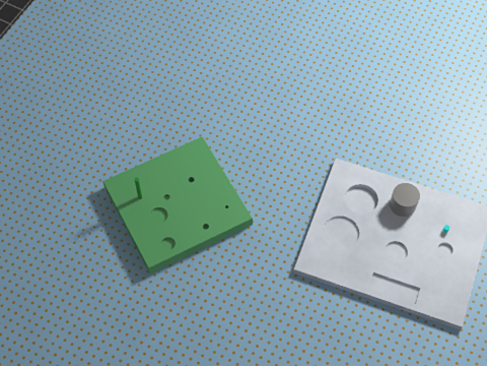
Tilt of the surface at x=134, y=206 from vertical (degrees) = 90°
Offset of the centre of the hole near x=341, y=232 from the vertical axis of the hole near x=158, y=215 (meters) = 0.231 meters
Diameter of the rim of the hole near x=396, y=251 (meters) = 0.029 meters
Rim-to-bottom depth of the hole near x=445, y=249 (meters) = 0.004 meters
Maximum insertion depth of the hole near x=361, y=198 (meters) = 0.007 meters
